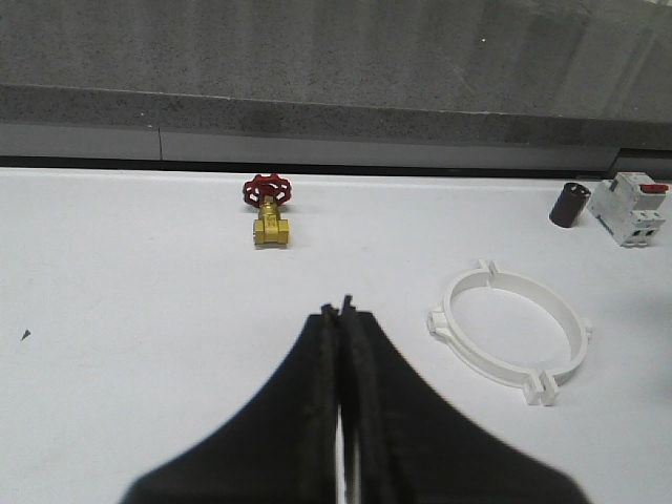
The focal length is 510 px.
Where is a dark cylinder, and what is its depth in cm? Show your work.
Location: (574, 194)
Endpoints: (558, 225), (580, 184)
Size in the image = √((580 - 558)² + (225 - 184)²) = 47 px
True size ≈ 5.2 cm
Depth = focal length × true size / size in the image = 510 × 5.2 / 47 = 56.4 cm
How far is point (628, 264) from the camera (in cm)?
57.7
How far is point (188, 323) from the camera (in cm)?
43.4
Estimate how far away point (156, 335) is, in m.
0.42
